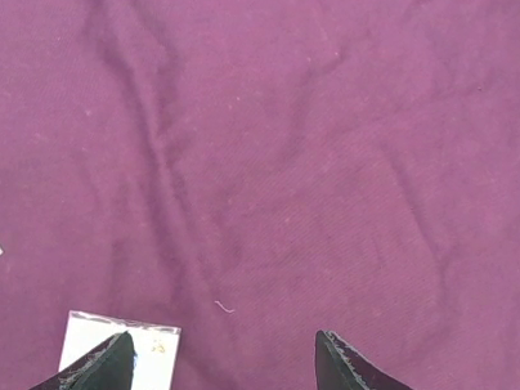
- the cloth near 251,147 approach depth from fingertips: 13.5 centimetres
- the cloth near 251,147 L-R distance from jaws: Right by 0.8 centimetres
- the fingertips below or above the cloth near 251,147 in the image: Below
